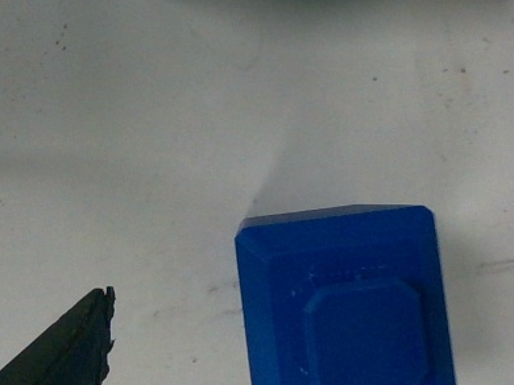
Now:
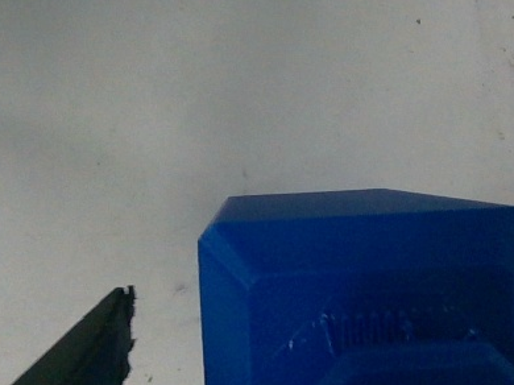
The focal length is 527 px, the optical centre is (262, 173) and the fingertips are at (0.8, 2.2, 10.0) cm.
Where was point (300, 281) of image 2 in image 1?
[298, 257]
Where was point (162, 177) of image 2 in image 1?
[194, 207]
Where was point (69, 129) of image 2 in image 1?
[122, 176]
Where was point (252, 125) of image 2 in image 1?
[258, 164]
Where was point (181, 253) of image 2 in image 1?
[212, 263]
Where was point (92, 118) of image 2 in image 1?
[139, 166]
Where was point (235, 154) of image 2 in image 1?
[247, 187]
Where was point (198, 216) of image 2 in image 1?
[223, 235]
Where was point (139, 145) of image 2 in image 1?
[175, 185]
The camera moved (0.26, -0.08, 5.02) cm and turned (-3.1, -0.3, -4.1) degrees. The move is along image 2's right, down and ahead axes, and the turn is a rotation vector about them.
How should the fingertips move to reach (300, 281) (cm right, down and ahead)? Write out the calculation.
In image 1: (298, 257)
Lens distortion: small
Corrected for the turn = (298, 257) rotated by (3.1, 0.3, 4.1) degrees = (295, 230)
Parallax in y = 230 - 281 = -51 px
Pixels from centre = 230 - 173 = 57 px
Depth = (focal length * move down - pixels from centre * move ahead) / parallax = (527 * (-0.08) - 57 * 5.02) / (-51) = (-42.16 - 286.14) / (-51) = -328.3 / (-51) = 6.4 cm
Right of the camera = (x - centre x) * depth / focal length = (300 - 262) * 6.4 / 527 = 0.5 cm
Down from the camera = (y - centre y) * depth / focal length = (281 - 173) * 6.4 / 527 = 1.3 cm
Offset = (right, down, depth) - fingertips = (0.5, 1.3, 6.4) - (0.8, 2.2, 10.0) = (-0.3, -0.9, -3.6) cm
If I closed now, would that point be between the fingertips? no
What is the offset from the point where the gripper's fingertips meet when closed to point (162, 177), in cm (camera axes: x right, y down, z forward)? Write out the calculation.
In image 1: (194, 207)
Lens distortion: small
Corrected for the turn = (194, 207) rotated by (3.1, 0.3, 4.1) degrees = (196, 174)
Parallax in x = 196 - 162 = 34 px
Pixels from centre = 196 - 262 = -66 px
Depth = (focal length * move right - pixels from centre * move ahead) / parallax = (527 * 0.26 - (-66) * 5.02) / 34 = (137.02 - (-331.32)) / 34 = 468.34 / 34 = 13.8 cm
Right of the camera = (x - centre x) * depth / focal length = (162 - 262) * 13.8 / 527 = -2.6 cm
Down from the camera = (y - centre y) * depth / focal length = (177 - 173) * 13.8 / 527 = 0.1 cm
Offset = (right, down, depth) - fingertips = (-2.6, 0.1, 13.8) - (0.8, 2.2, 10.0) = (-3.4, -2.1, 3.8) cm
If I closed now, would that point be between the fingertips? no
